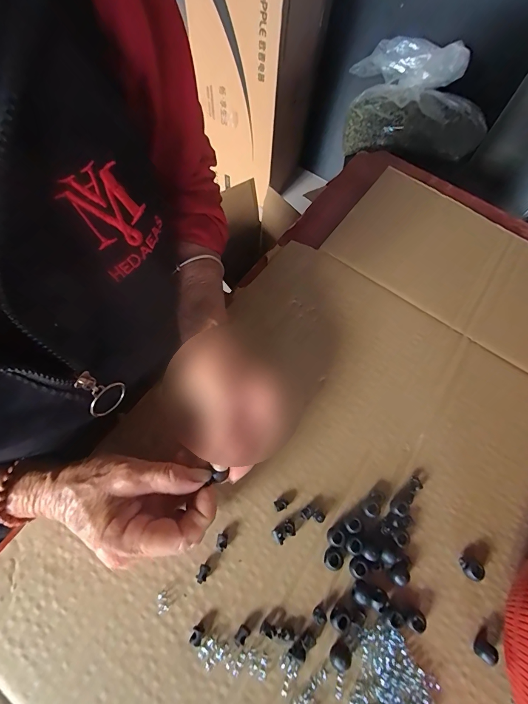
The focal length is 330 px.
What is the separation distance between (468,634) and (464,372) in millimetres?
228

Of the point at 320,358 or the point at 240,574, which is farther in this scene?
the point at 320,358

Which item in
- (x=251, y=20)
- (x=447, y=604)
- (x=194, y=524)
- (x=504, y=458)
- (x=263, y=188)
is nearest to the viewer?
(x=194, y=524)

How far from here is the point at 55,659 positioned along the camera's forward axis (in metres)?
0.239

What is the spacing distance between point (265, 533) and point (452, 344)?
0.279 m

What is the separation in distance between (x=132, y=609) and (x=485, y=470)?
12.76 inches

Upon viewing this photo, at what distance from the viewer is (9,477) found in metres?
0.234

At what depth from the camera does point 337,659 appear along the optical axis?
242 mm

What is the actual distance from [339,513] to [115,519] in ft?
0.591

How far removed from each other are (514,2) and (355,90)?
37.8 cm

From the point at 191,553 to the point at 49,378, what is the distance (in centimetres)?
18.9

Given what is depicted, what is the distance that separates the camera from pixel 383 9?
2.973 feet

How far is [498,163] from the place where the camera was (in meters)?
1.052

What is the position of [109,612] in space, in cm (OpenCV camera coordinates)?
(-11.7, 19.7, 25.3)

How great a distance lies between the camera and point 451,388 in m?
0.351

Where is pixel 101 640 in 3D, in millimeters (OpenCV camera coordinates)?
(-119, 212, 246)

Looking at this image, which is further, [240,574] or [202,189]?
[202,189]

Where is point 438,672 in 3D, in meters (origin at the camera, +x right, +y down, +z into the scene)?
(0.130, 0.240, 0.250)

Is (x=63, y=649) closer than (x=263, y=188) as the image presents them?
Yes

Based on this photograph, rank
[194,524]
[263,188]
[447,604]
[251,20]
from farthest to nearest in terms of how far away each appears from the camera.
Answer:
[263,188]
[251,20]
[447,604]
[194,524]

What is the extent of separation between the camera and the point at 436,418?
33.6 cm

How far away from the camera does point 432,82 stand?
75.2 cm

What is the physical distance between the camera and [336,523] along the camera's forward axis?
0.284 meters
